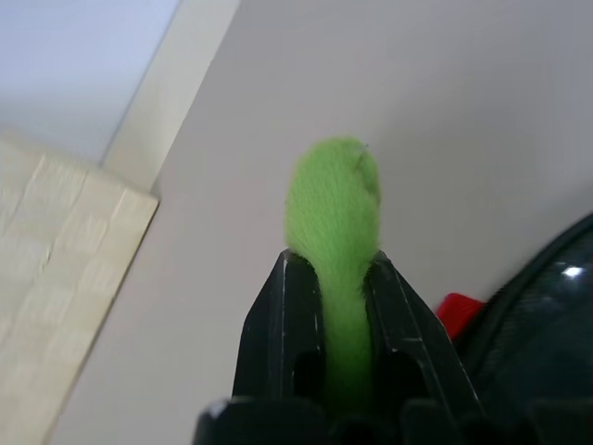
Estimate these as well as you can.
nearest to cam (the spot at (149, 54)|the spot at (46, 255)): The spot at (46, 255).
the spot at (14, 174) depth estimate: 26.2 cm.
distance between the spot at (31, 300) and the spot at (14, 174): 10.0 cm.
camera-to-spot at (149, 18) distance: 49.2 cm.
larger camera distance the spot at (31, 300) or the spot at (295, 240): The spot at (31, 300).
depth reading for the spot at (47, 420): 31.5 cm.
